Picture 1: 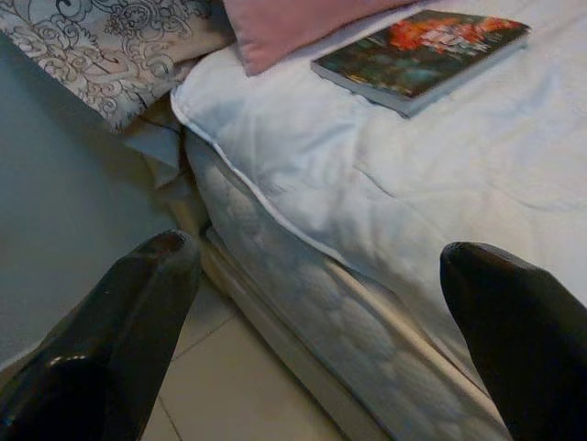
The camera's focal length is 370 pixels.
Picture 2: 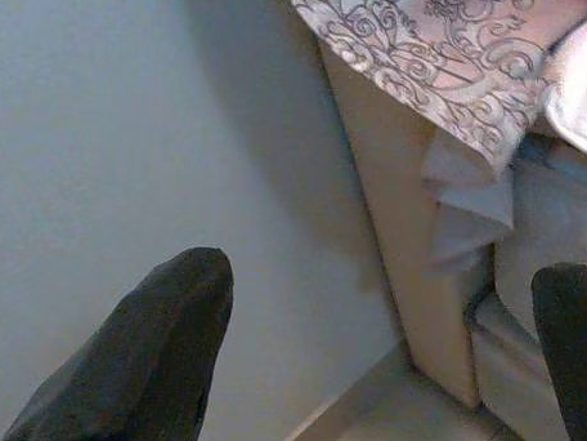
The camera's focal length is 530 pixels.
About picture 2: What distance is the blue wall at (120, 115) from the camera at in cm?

Approx. 50.3 cm

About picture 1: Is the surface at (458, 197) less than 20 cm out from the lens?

No

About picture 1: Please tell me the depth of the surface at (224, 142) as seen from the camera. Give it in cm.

Approx. 48.4 cm

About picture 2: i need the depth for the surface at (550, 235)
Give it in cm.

Approx. 48.0 cm

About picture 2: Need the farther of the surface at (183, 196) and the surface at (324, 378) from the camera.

The surface at (324, 378)

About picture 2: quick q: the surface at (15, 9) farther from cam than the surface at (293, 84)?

No

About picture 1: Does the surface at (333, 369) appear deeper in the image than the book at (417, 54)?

Yes

